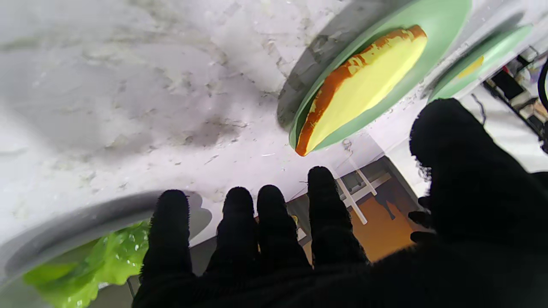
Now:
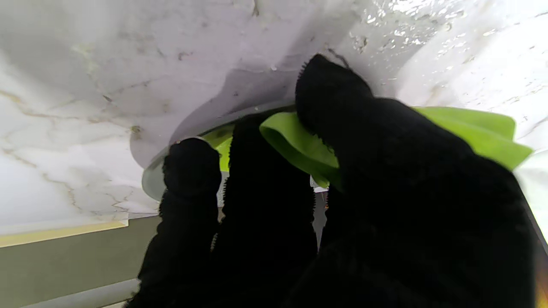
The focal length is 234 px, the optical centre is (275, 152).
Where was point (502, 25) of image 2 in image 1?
[188, 173]
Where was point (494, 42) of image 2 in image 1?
[197, 175]
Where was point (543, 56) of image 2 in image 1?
[256, 157]
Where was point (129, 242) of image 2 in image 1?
out of view
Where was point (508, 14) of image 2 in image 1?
[183, 171]
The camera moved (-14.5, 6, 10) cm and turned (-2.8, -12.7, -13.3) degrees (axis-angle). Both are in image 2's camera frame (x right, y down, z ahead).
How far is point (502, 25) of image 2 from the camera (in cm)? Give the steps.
Match in image 1: (188, 173)
Lens distortion: too large to triangulate
Depth ≈ 11.5 cm
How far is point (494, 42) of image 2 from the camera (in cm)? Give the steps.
Match in image 1: (197, 175)
Lens distortion: small
Without the rotation = (197, 175) rotated by (2.8, 12.7, 13.3) degrees = (249, 151)
Disparity in x = 249 - 494 = -245 px
Pixels from centre = 249 - 275 = -26 px
Depth = (focal length × move right - pixels from centre × move ahead) / disparity = (234 × (-14.5) - (-26) × 10) / (-245) = (-3393 - (-260)) / (-245) = -3133 / (-245) = 12.8 cm
